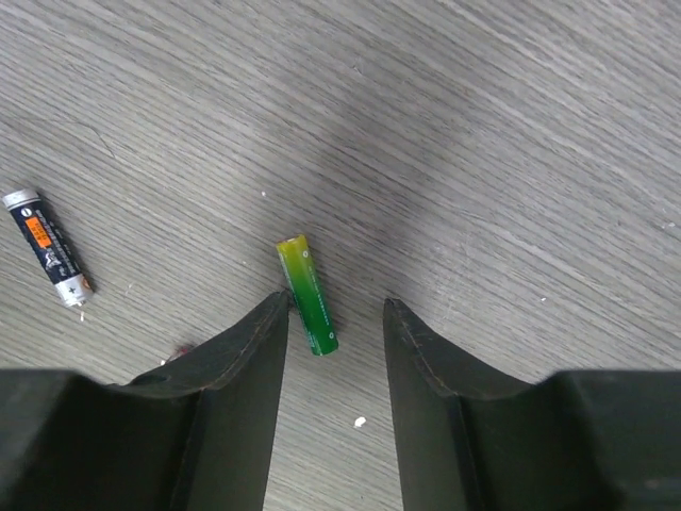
The true length of the black-and-silver battery at 25,204, not its pixel size, is 4.3 cm.
From where the picture was taken, the black-and-silver battery at 25,204 is about 13.8 cm away.
Lengthwise, the green battery at 294,250 comes in at around 4.4 cm.
The green battery at 294,250 lies at roughly 14.0 cm from the camera.
